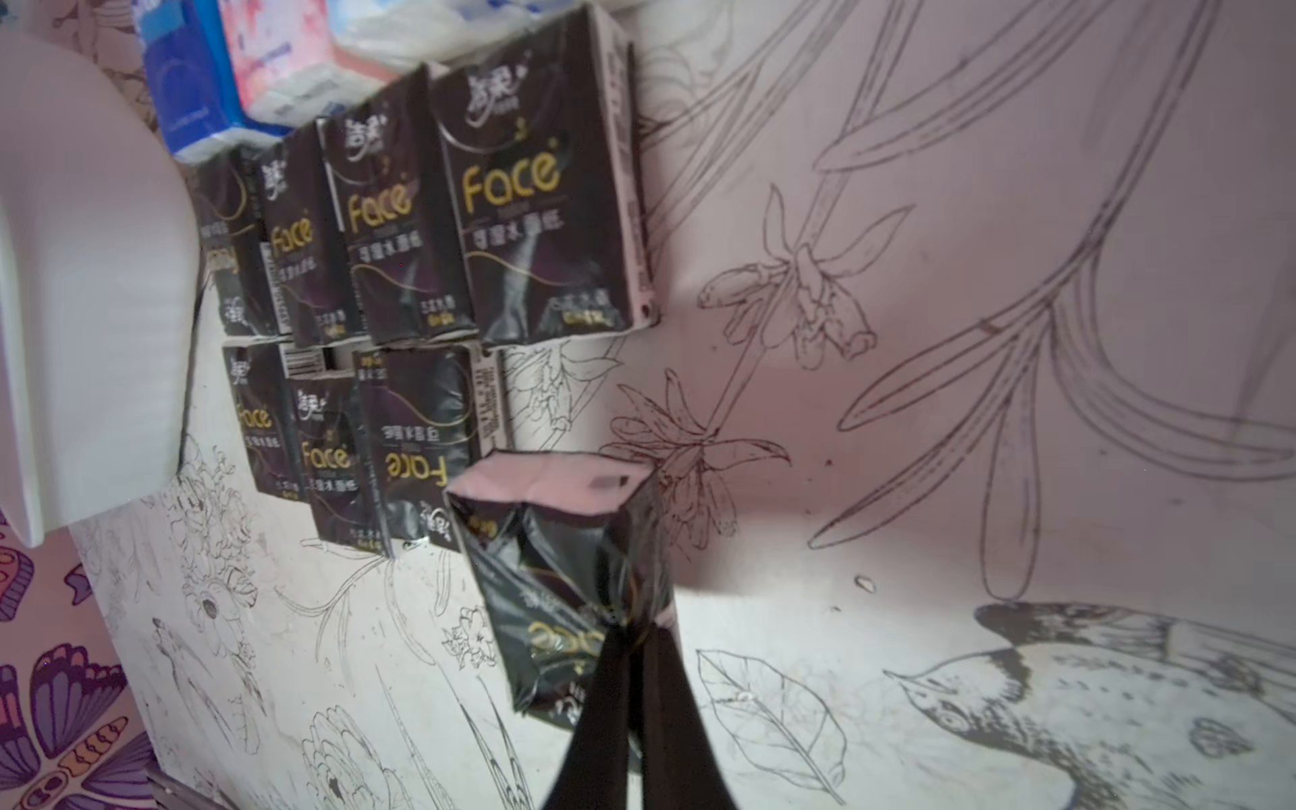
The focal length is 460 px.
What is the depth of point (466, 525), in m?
0.100
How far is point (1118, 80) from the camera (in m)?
0.074
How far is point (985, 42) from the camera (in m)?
0.081
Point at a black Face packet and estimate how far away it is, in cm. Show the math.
Location: (429, 389)
Edge pixels: (424, 346), (449, 548)
Apparent size = sqrt((449 - 424)**2 + (548 - 346)**2) = 204 px
True size ~ 6.0 cm
Distance from the camera = focal length * true size / apparent size = 460 * 6.0 / 204 = 13.5 cm
